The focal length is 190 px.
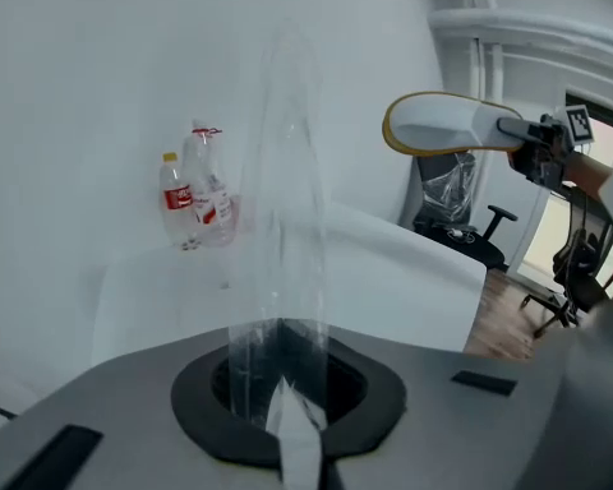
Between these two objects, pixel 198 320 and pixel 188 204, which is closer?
pixel 198 320

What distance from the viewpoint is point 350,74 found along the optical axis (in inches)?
23.77

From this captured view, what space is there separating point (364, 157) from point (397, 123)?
25.54 inches

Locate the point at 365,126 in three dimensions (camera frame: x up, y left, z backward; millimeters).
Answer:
(545, -292, -798)

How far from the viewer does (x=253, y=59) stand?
0.365 metres

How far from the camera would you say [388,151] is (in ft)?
3.399

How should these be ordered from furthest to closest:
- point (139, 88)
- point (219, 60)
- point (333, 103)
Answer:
point (333, 103) → point (219, 60) → point (139, 88)

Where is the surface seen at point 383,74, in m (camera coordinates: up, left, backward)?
(0.838, -0.419, -0.736)

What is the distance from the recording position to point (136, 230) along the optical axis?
37.0cm

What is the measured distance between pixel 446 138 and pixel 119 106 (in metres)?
0.645

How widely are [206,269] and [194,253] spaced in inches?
3.34

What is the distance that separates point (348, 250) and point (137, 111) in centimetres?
60.1

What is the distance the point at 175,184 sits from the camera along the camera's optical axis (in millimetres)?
366

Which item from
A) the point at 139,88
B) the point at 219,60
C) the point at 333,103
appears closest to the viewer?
the point at 139,88

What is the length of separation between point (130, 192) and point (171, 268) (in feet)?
0.686

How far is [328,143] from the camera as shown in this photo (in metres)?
0.683

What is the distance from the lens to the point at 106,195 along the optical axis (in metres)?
0.289

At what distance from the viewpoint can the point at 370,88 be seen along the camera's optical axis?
71.5cm

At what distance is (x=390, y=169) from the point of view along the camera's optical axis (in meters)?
1.127

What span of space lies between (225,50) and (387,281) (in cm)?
67.3

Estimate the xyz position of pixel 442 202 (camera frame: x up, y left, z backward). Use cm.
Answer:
(30.2, -104.3, -131.5)

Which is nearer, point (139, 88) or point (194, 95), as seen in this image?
point (139, 88)
